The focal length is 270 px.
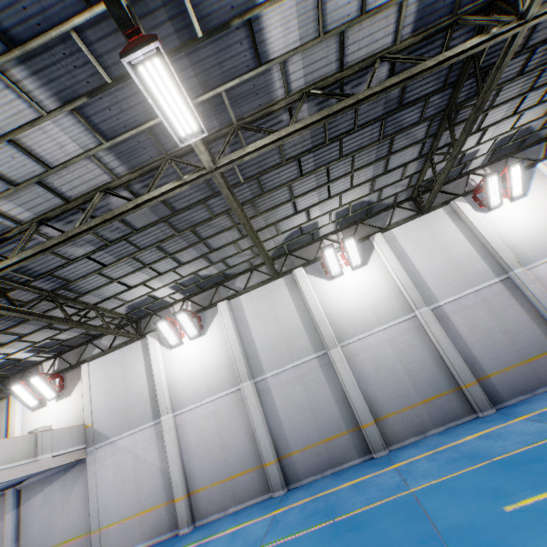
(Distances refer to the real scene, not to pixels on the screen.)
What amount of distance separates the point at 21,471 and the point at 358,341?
528 inches

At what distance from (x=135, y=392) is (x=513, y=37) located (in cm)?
1757

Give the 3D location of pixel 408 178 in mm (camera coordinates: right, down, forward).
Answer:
(5760, -4078, 11703)

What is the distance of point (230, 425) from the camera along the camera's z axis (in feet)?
37.6

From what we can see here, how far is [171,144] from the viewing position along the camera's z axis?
22.1ft

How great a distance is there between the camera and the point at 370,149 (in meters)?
9.46

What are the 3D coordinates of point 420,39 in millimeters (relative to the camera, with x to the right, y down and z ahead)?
(3506, -5559, 6504)

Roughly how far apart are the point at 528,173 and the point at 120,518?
23.1 meters

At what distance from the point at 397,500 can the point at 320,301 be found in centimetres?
735

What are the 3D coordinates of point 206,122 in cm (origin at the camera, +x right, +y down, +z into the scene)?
(-162, -363, 659)

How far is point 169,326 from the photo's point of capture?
1266 cm

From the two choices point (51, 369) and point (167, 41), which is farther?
point (51, 369)

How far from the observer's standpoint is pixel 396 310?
11.6 meters

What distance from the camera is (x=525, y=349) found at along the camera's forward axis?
10180 mm

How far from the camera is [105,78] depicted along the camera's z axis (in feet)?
16.8

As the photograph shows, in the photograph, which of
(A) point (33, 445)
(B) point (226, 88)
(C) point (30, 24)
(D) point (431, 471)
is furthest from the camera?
(A) point (33, 445)

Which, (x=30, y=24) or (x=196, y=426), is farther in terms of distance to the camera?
(x=196, y=426)

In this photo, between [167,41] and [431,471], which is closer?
[167,41]

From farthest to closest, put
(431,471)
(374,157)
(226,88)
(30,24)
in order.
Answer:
1. (374,157)
2. (431,471)
3. (226,88)
4. (30,24)

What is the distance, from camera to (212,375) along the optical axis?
1236 cm

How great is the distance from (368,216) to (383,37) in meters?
7.91

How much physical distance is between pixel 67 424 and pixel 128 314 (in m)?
6.06

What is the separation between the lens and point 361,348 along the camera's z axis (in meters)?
11.4
